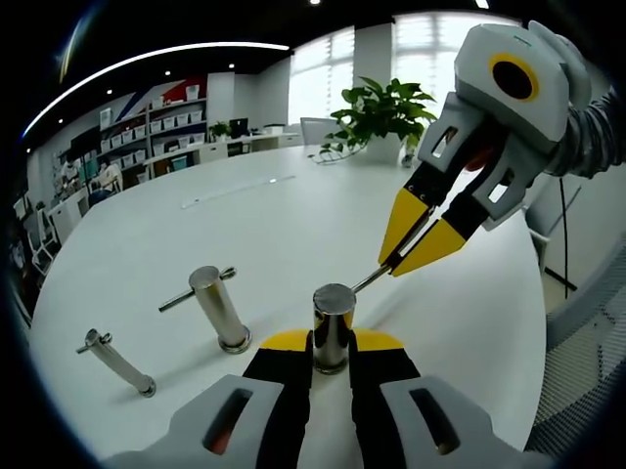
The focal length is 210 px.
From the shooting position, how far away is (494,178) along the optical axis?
87 mm

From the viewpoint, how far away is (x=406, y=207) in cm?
11.6

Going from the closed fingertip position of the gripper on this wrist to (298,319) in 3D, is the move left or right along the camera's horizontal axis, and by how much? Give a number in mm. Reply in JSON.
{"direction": "left", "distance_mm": 25}

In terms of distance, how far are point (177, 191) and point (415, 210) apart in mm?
586

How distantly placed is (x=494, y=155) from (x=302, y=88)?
14.144ft

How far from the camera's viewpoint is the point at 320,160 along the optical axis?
73.1cm

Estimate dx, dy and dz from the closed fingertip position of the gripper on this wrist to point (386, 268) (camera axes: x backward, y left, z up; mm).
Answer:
(-10, -35, 41)

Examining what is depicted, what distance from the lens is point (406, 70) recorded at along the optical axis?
1.807 metres

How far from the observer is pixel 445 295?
0.173m

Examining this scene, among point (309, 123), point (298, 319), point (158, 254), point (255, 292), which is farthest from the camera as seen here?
point (309, 123)

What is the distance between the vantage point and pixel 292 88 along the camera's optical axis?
11.178 ft

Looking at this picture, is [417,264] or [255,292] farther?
[255,292]

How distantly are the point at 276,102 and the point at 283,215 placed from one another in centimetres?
487.5

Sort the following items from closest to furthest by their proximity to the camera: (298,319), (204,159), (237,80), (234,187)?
(298,319)
(234,187)
(204,159)
(237,80)

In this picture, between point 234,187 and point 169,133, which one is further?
point 169,133

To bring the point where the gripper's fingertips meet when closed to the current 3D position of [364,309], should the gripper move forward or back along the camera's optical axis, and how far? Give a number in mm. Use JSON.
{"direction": "forward", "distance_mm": 48}

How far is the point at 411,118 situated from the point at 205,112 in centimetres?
496.4

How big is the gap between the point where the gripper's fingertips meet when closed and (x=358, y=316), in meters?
0.048

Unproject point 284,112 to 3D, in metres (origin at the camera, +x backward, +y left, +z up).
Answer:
(-3.847, 0.911, 2.769)

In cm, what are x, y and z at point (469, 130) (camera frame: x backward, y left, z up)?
(-9.2, -8.9, 6.8)

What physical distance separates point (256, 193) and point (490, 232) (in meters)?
0.467

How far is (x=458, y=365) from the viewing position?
0.358ft

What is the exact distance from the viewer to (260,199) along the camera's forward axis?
1.224 ft

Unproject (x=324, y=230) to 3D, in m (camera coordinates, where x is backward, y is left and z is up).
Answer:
(-0.277, 0.002, 0.013)

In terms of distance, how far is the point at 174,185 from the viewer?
51.6cm

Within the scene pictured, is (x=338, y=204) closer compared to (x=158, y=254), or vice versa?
(x=158, y=254)

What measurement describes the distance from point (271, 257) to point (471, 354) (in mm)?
218
